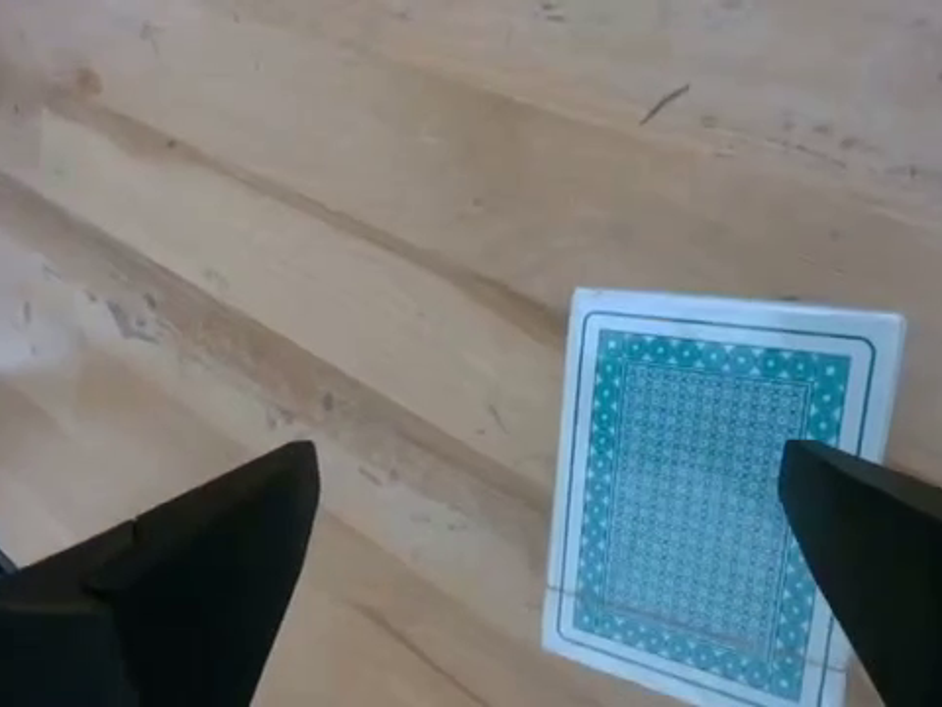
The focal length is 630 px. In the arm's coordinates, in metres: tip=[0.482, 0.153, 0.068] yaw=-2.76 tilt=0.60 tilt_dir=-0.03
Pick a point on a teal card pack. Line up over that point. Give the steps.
Teal card pack: at (687, 609)
Going straight down, the gripper lands at: (627, 420)
Offset right in the picture: about 0.015 m
Offset up in the picture: about -0.041 m
Picture right, in the arm's axes = (cos(yaw), sin(yaw)) = (cos(-2.76), sin(-2.76)) = (-0.928, -0.372)
Picture up, in the arm's axes = (-sin(yaw), cos(yaw)) = (0.372, -0.928)
Move = offset right * picture right + offset up * picture up = 0.015 * (-0.928, -0.372) + (-0.041) * (0.372, -0.928) = (-0.029, 0.032) m
New position = tip + move = (0.482, 0.153) + (-0.029, 0.032) = (0.453, 0.185) m
Distance to move = sqrt((-0.029)^2 + 0.032^2) = 0.043 m
Lined up to begin with (within 0.02 m)? 0.043 >= 0.02, so no
